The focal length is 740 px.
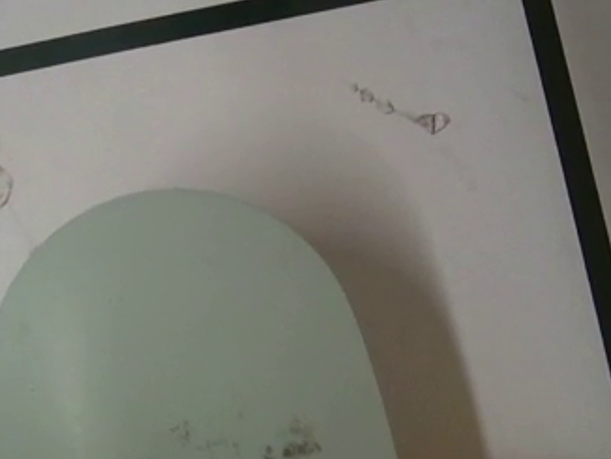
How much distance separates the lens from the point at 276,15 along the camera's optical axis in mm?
105

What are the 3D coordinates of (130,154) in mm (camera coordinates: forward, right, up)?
(100, -24, 10)

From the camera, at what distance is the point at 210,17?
0.104m

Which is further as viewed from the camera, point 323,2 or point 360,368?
point 323,2

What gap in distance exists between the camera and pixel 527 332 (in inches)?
4.04

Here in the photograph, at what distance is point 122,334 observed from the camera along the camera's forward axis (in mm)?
70

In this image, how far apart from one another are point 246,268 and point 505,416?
0.155 feet

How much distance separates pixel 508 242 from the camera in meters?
0.104

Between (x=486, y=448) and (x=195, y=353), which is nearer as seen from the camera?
(x=195, y=353)

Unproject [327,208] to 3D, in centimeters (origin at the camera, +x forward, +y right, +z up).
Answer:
(10.2, 0.3, 0.3)

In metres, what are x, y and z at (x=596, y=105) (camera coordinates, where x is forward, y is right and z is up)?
(0.107, 0.039, 0.017)

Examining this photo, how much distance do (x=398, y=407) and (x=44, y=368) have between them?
4.9cm

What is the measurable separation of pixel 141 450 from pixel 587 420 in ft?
0.205

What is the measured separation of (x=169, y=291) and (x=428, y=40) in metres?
0.056

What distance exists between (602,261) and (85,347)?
0.070 m

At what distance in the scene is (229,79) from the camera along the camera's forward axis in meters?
0.103

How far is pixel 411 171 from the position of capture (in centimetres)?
10.4

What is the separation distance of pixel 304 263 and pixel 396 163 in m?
0.033

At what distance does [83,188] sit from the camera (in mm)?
99

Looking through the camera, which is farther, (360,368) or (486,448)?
(486,448)

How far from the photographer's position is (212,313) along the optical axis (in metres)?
0.072
